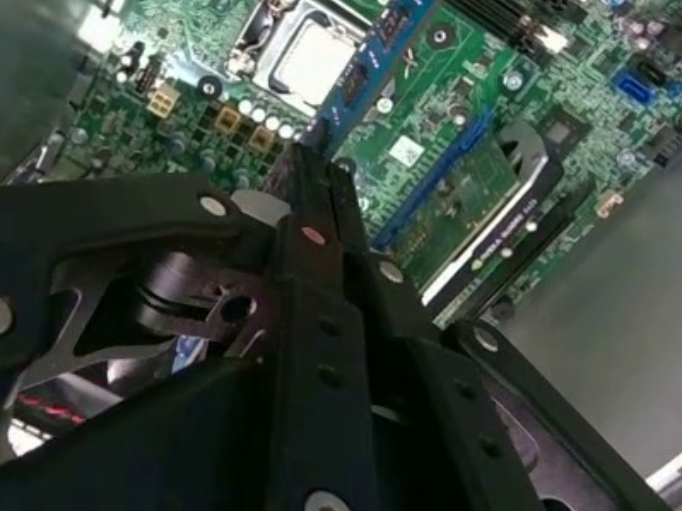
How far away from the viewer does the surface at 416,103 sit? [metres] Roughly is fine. 0.32 metres.
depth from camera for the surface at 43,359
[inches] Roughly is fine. 4 inches.
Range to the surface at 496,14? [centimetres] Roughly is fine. 29 centimetres.
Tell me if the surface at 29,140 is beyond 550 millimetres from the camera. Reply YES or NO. NO.
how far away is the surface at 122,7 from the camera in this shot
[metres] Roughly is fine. 0.29 metres.
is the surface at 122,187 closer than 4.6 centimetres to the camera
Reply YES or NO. NO.
